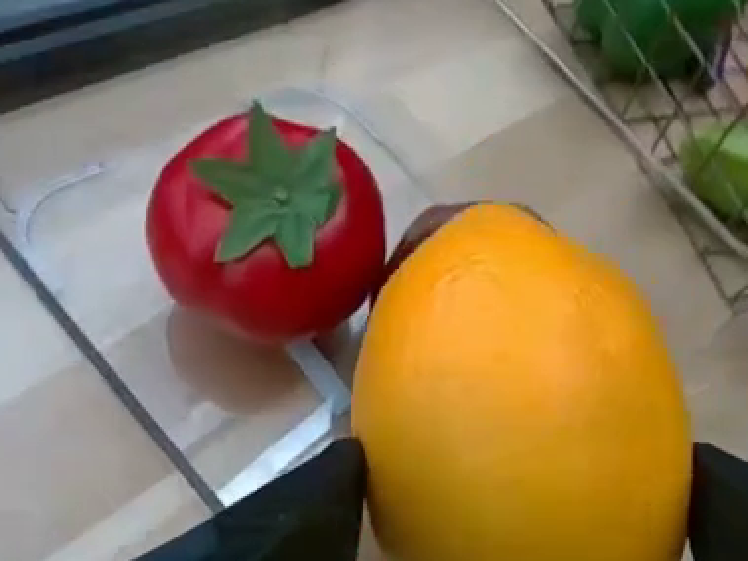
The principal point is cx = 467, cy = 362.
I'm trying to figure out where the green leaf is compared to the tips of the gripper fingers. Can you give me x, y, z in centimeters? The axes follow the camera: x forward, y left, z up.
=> (6.2, 6.4, 5.7)
